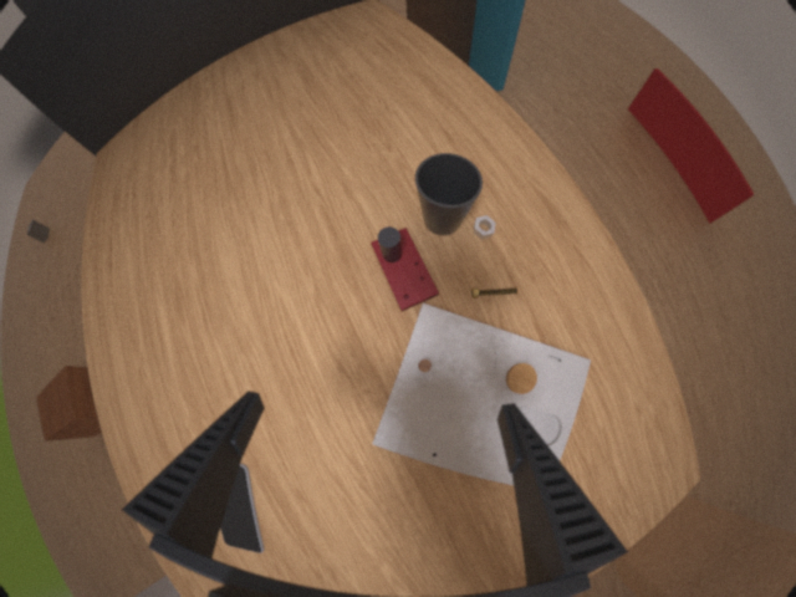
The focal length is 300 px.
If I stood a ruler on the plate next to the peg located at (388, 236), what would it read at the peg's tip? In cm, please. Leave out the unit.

4.9

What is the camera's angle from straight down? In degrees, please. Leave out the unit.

13

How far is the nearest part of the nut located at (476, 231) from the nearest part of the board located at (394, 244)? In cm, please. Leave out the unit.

7.8

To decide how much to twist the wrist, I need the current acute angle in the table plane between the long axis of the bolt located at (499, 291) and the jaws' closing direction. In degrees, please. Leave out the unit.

4

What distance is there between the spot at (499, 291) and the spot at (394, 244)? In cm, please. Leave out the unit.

13.9

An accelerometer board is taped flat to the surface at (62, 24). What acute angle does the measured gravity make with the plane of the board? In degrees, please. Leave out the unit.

0

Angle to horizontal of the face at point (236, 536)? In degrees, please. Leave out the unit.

0

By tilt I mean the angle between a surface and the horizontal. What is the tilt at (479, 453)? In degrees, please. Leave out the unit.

0

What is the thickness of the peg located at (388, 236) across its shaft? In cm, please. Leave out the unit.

2.4

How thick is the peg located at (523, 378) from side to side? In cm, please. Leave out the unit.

3.4

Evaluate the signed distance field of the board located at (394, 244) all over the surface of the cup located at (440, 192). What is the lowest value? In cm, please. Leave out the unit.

2.4

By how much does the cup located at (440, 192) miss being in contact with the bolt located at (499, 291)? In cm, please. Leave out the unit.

7.5

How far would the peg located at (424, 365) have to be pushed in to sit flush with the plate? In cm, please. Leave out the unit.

1.5

